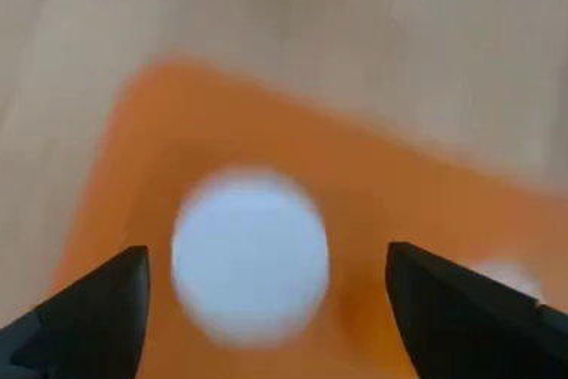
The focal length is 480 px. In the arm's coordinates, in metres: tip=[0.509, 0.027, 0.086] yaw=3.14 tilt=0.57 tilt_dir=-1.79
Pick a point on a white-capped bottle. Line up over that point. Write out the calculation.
White-capped bottle: pixel (249, 253)
Where the gripper would land: (263, 273)
Gap right in the picture: about -0.003 m
Gap up in the picture: about 0.005 m
Picture right, in the arm's axes = (cos(yaw), sin(yaw)) = (cos(3.14), sin(3.14)) = (-1.000, 0.002)
Picture up, in the arm's axes = (-sin(yaw), cos(yaw)) = (-0.002, -1.000)
Move = gap right * picture right + gap up * picture up = -0.003 * (-1.000, 0.002) + 0.005 * (-0.002, -1.000) = (0.003, -0.005) m
New position = tip + move = (0.509, 0.027) + (0.003, -0.005) = (0.512, 0.022) m
Length of the move = sqrt(0.003^2 + (-0.005)^2) = 0.006 m
Lined up before moving (within 0.02 m)? 0.006 < 0.02, so yes
